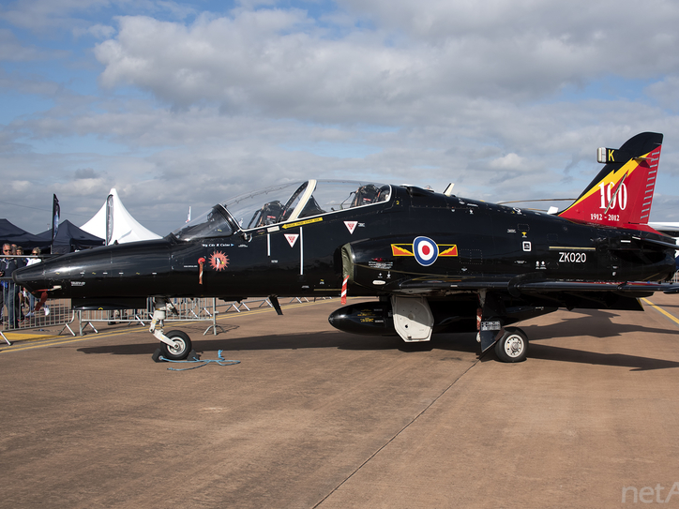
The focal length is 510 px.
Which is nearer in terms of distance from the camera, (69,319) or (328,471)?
(328,471)

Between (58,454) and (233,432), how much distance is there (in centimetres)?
144

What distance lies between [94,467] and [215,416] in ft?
4.87

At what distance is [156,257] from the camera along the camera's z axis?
8.09 m

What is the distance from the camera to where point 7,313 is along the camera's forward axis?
13.8 meters

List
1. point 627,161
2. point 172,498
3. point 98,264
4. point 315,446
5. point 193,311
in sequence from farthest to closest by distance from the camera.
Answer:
point 193,311, point 627,161, point 98,264, point 315,446, point 172,498

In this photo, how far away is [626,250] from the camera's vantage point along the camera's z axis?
1016cm

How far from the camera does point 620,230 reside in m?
10.5

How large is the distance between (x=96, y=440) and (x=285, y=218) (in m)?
4.59

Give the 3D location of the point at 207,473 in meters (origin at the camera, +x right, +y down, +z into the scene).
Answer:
(-1.00, 1.68, 3.98)

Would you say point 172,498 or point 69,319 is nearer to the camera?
point 172,498

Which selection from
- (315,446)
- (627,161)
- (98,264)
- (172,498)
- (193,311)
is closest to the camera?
(172,498)

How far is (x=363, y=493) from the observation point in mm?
3598

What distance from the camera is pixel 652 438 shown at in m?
4.58

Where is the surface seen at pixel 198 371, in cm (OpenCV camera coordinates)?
(-209, 175, 776)

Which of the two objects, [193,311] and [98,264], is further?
[193,311]

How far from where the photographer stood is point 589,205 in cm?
1184

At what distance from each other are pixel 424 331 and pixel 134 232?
22984 millimetres

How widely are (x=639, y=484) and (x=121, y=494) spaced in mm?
3711

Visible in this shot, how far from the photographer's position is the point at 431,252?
28.3 ft

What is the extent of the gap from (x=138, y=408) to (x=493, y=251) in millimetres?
6275

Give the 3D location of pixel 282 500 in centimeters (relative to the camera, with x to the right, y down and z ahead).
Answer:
(-38, 168, 352)

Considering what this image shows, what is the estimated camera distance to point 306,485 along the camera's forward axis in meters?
3.75
